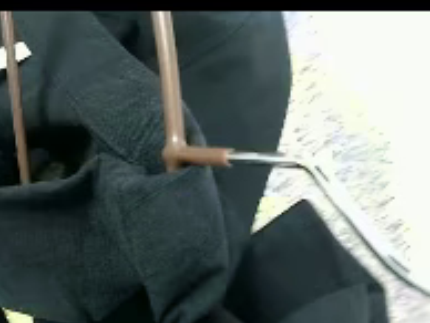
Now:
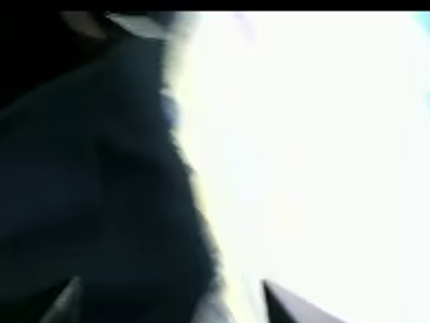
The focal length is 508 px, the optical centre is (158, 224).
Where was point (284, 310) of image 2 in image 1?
on the gripper
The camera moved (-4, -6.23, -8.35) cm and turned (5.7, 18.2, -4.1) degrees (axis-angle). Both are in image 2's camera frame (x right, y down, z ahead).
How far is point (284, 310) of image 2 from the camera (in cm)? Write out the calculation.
Same point in image 1: it moves with the camera, so can't triangulate
Depth by eye: about 16.8 cm
